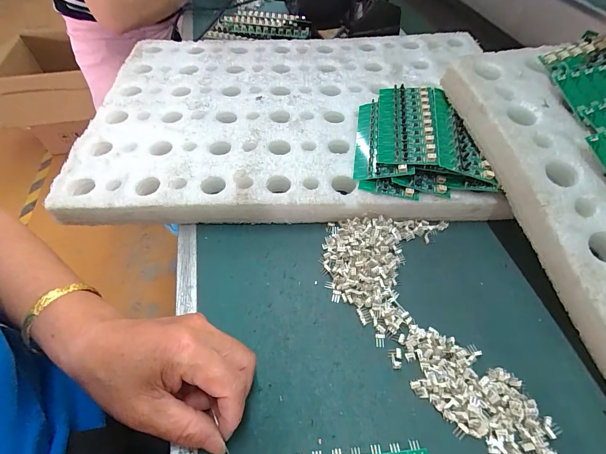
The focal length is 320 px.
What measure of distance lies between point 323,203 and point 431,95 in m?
0.202

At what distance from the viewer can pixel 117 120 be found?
1.346ft

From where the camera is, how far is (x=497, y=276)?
316 mm

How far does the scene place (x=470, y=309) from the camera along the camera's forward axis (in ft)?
0.967

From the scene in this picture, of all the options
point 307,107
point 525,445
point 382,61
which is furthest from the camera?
point 382,61

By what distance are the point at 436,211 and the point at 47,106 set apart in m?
1.596

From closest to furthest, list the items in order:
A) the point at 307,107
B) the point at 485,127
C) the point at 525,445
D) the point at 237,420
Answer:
the point at 237,420
the point at 525,445
the point at 485,127
the point at 307,107

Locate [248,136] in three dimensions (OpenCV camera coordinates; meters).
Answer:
(-0.066, -0.110, 0.384)

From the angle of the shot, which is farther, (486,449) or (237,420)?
(486,449)

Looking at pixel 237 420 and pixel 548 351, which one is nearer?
pixel 237 420

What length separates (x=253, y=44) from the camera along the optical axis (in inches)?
20.83

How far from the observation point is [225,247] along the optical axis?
13.04 inches

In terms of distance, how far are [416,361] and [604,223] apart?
190 millimetres

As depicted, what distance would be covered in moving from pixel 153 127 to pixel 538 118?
424 millimetres

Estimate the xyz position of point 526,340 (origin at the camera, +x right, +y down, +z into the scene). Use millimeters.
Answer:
(193, 98, 277)

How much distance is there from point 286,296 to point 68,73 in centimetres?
147.7

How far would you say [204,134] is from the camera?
1.270ft

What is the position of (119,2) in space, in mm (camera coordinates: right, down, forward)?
(-371, -452, 631)

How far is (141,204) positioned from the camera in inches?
12.55

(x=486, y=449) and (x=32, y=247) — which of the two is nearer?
(x=486, y=449)

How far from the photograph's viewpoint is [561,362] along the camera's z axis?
0.868ft

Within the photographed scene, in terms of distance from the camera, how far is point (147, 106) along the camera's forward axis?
419 millimetres

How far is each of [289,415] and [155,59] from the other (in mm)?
528
